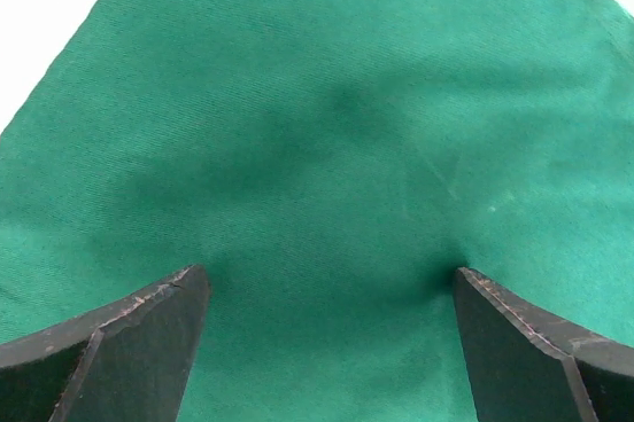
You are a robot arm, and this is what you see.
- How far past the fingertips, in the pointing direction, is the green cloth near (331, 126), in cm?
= 3.5
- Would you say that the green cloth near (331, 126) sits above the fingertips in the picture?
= yes
